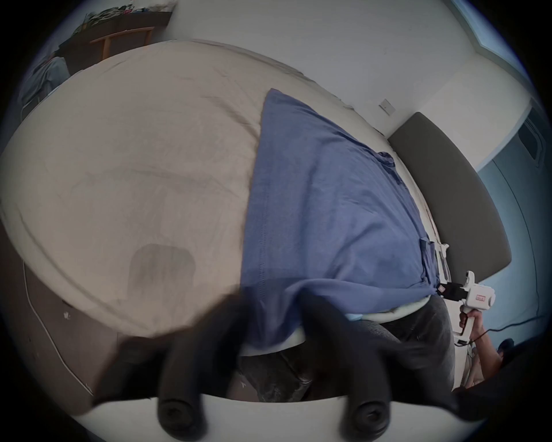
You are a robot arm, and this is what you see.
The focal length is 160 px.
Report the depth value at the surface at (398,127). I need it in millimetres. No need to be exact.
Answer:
1144 millimeters.
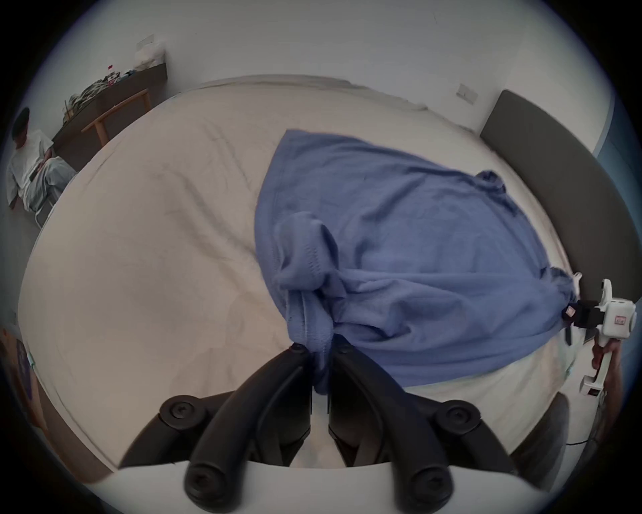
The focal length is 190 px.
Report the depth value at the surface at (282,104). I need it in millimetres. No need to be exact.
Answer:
379 millimeters.
